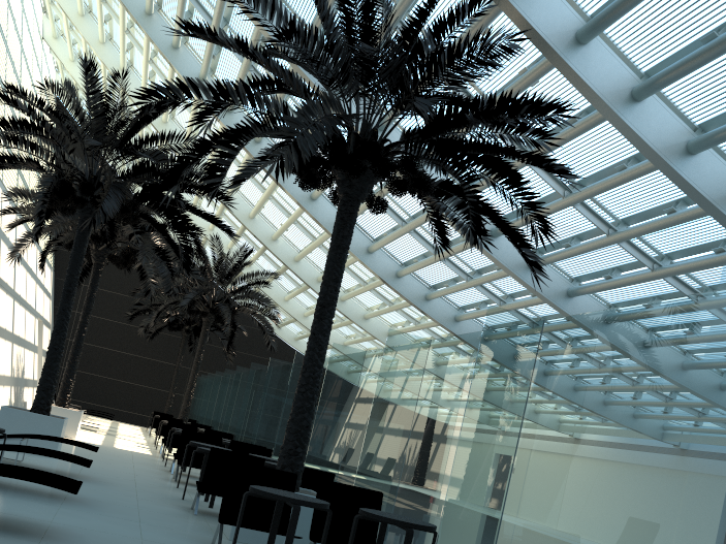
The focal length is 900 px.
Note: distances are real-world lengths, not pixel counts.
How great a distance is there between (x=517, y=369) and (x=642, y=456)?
193 cm

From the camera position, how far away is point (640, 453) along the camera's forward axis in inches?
218

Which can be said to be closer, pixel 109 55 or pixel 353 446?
pixel 353 446

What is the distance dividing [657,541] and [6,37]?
22863mm

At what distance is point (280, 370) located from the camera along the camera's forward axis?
59.9 ft

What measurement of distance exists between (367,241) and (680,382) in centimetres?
1766

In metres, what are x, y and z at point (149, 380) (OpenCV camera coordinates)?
(-9.40, 4.76, 39.20)

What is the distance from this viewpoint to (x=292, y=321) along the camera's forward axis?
1461 inches

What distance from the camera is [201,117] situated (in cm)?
1160

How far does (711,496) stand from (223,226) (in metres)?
12.3

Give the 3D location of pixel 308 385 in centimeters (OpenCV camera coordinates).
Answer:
(-63, 130, 1024)

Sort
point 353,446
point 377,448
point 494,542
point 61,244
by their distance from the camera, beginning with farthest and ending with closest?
1. point 61,244
2. point 353,446
3. point 377,448
4. point 494,542

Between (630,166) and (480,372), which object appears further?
(630,166)

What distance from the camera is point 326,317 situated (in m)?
10.4

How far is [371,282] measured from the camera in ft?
85.4

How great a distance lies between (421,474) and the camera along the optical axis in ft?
30.3

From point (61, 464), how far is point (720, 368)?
1110cm

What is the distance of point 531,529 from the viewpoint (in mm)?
6611

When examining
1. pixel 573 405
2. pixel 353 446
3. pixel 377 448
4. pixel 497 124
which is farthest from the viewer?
pixel 353 446

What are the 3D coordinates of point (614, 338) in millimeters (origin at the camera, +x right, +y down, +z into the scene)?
(1754, 464, 6278)

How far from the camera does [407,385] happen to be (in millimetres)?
10040

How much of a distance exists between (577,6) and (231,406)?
15.2 meters

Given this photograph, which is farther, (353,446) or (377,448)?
(353,446)
